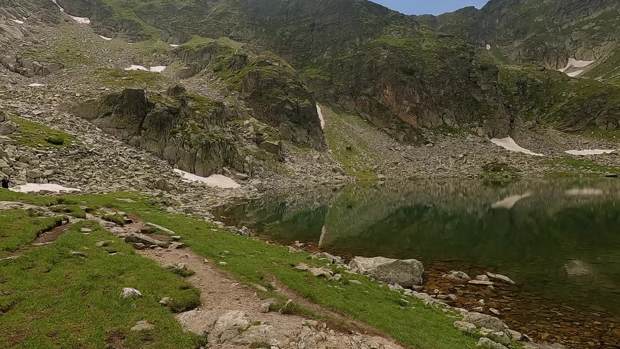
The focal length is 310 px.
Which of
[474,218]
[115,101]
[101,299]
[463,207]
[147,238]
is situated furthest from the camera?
[115,101]

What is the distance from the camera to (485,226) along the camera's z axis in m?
38.2

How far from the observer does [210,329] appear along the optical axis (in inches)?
425

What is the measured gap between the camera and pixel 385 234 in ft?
115

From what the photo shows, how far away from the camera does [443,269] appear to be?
2394cm

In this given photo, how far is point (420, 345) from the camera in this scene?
459 inches

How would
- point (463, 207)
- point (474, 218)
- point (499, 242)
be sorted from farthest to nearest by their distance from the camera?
point (463, 207) > point (474, 218) > point (499, 242)

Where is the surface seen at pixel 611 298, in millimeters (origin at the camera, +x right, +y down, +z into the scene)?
(17429, 7158, 18214)

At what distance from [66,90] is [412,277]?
8689 cm

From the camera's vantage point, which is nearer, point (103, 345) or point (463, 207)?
point (103, 345)

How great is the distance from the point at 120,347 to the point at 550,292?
2268 centimetres

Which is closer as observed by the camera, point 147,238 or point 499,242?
point 147,238

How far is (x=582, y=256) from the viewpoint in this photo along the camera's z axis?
26.1 metres

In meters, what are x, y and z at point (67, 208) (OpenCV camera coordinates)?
(-19.64, 2.74, 25.30)

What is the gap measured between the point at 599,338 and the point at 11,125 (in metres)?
66.7

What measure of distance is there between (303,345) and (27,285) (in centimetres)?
1045

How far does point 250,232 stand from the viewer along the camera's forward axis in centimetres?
3353

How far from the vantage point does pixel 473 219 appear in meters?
42.9

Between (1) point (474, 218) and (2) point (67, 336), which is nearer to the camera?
(2) point (67, 336)

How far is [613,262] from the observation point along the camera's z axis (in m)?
24.5

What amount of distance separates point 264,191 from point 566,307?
55.8 m

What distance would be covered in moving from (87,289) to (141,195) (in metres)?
30.7

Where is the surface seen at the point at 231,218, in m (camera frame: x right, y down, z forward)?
(-10.33, 5.78, 41.41)
